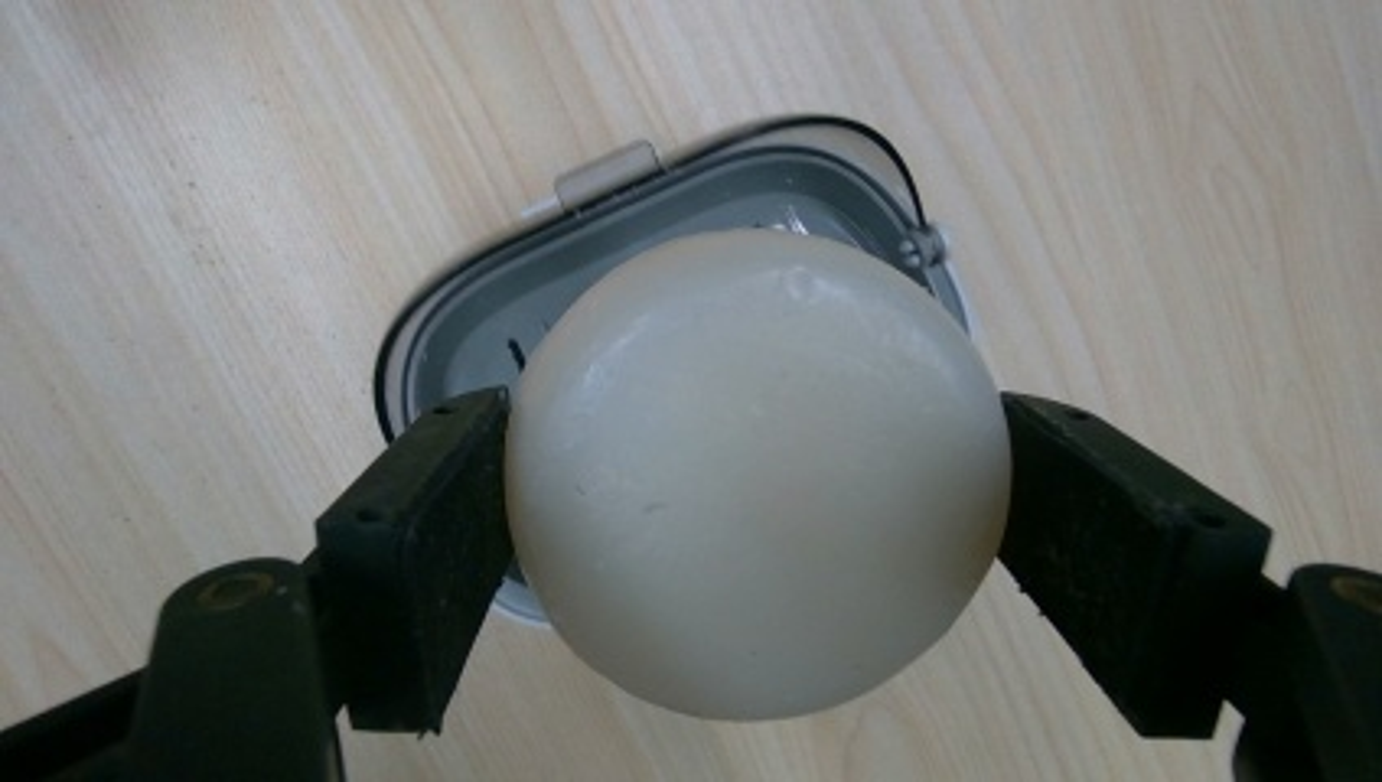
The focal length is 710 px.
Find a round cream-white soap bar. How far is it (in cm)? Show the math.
Pixel: (754, 470)
Opposite edges: (757, 232), (757, 718)
Size in the image = 718 - 232 = 486 px
True size: about 5.6 cm
Depth = focal length * true size / size in the image = 710 * 5.6 / 486 = 8.2 cm
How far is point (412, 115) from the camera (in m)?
0.186
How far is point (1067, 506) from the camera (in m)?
0.081
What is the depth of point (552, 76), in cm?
19.0
